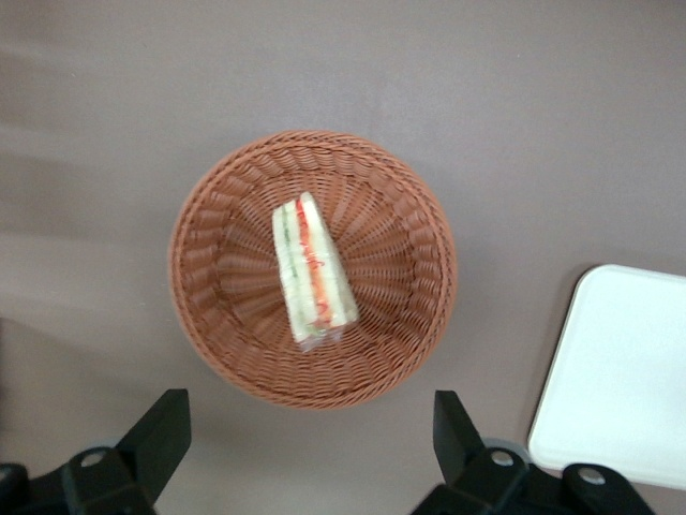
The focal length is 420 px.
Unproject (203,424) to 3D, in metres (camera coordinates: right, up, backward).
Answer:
(-0.181, -0.204, -0.525)

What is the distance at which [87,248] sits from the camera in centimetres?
47.5

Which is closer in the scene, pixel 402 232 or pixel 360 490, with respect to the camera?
pixel 402 232

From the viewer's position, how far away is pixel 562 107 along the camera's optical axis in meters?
0.43

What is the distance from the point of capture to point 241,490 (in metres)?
0.55

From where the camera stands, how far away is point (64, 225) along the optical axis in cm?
46.9

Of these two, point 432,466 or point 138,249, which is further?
point 432,466

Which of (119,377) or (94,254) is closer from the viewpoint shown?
(94,254)

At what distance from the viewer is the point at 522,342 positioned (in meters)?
0.49

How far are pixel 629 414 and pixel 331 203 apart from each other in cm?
44.9

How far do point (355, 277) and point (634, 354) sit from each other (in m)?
0.35

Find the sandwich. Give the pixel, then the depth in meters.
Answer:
(311, 274), 0.376 meters

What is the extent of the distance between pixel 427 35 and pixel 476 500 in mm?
441

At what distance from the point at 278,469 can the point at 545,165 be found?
0.49 m

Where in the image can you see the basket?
[215, 311]

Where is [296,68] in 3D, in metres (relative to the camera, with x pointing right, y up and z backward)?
(-0.051, 0.202, -0.429)

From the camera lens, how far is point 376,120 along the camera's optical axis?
1.442 ft

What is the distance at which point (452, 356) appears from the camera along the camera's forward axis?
50.0 centimetres

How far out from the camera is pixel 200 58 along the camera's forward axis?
428mm
